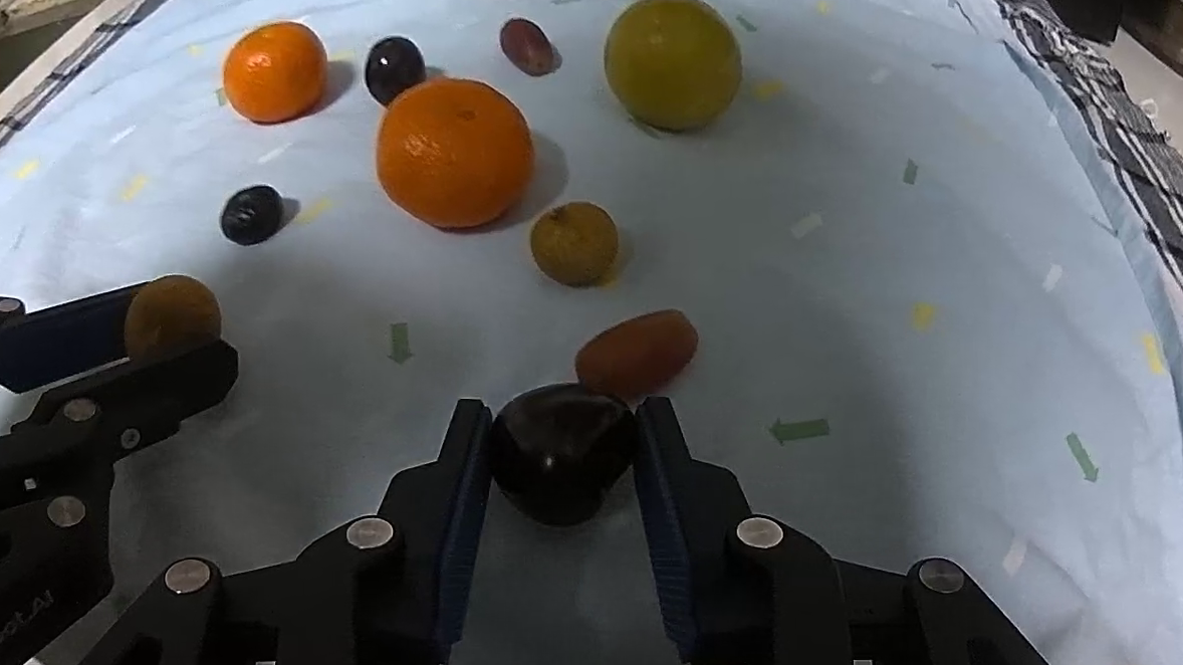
Suppose the orange fruit at 455,153 leans over sideways onto the yellow-green fruit at 673,62. Which side of the orange fruit at 455,153 should be propped, left or right, camera's view? Format: JSON
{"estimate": "right"}
Viewing this photo upside down, on which side of the yellow-green fruit at 673,62 does the orange fruit at 455,153 appear: right or left? Format: JSON
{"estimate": "right"}
Swinging the camera right or left would put the small dark round fruit at 394,66 farther from the centre of view. Which is it? Format: JSON
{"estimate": "right"}
If you faced the camera, which of your ears, left or right, would be nearer to the light blue cloth at 896,248? Format: JSON
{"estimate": "left"}
